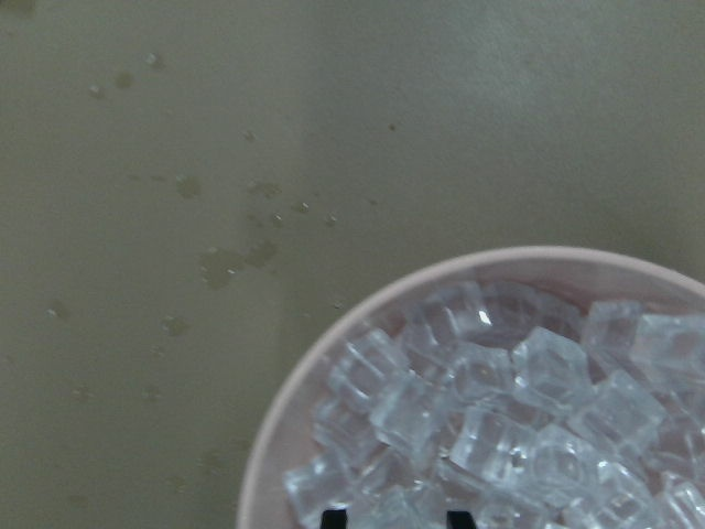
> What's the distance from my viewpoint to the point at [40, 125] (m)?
Roughly 0.282 meters from the viewpoint.
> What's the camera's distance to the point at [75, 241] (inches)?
Looks like 11.0 inches.
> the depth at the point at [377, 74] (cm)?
Depth: 26.3 centimeters.
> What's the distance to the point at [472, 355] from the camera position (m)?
It's about 0.200 meters away.
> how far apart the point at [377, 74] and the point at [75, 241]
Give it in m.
The distance is about 0.187 meters.
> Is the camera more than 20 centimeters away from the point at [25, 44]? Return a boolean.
true
